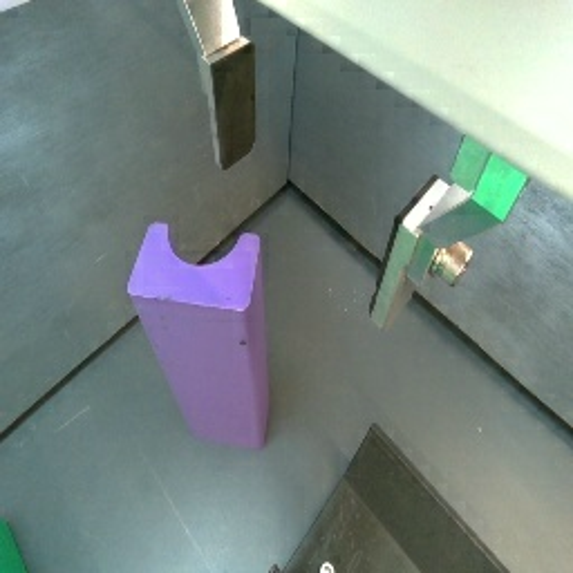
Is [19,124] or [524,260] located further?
[524,260]

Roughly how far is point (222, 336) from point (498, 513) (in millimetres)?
231

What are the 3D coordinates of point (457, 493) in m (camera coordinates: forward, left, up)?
(0.261, -0.134, -0.115)

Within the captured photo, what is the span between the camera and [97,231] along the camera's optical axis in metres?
0.29

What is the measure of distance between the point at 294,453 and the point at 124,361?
0.16 meters

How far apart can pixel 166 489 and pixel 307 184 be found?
266 mm

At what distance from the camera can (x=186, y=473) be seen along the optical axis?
27.1 cm

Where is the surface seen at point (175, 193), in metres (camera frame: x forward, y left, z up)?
(0.326, 0.097, 0.067)

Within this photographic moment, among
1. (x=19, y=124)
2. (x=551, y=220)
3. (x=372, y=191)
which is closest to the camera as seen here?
(x=19, y=124)

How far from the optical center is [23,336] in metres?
0.27

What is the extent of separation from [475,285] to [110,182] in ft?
1.03

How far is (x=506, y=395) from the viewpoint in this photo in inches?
11.64

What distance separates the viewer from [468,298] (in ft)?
1.01

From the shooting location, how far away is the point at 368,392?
0.981 ft

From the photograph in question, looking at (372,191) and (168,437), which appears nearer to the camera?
(168,437)

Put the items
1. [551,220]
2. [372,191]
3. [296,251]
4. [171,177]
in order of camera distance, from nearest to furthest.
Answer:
[551,220]
[171,177]
[372,191]
[296,251]

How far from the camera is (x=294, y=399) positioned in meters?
0.30

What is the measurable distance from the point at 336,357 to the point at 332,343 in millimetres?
11

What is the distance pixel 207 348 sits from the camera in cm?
18.3

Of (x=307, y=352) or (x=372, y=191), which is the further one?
(x=372, y=191)

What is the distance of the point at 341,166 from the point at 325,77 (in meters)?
0.07

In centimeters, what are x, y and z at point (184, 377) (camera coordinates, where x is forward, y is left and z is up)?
(21.0, 5.7, -4.0)

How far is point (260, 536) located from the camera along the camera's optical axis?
250mm
